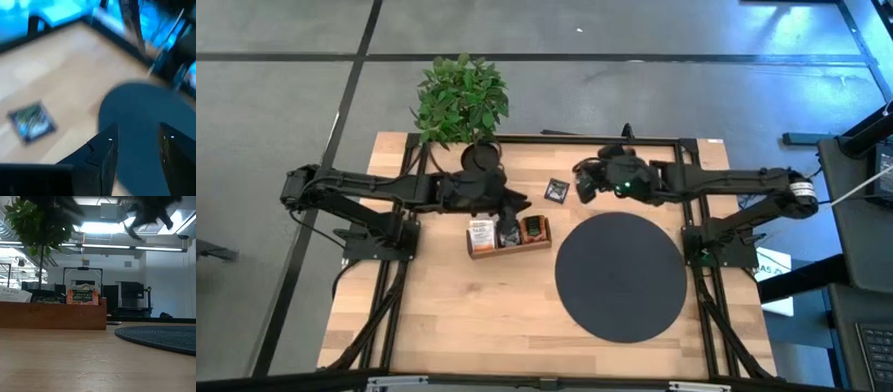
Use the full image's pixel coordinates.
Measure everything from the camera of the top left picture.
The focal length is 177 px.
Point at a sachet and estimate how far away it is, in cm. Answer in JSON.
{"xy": [31, 121], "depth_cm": 34.3}
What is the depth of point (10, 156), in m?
0.295
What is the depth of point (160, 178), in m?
0.381
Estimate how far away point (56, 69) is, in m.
0.460
